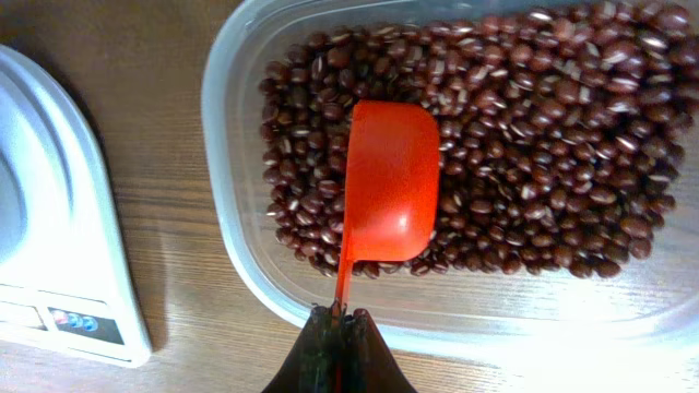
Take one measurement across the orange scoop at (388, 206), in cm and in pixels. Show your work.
True span ≈ 3.1 cm
Endpoints: (345, 203), (435, 211)
Span in pixels = √((435 - 345)² + (211 - 203)²) = 90 px
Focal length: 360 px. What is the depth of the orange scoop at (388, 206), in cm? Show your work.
Distance = focal length × true span / span in pixels = 360 × 3.1 / 90 = 12.4 cm
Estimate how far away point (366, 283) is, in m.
0.201
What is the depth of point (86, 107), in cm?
22.3
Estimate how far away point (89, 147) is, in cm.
20.8
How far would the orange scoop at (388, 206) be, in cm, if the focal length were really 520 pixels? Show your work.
Distance = focal length × true span / span in pixels = 520 × 3.1 / 90 = 17.9 cm
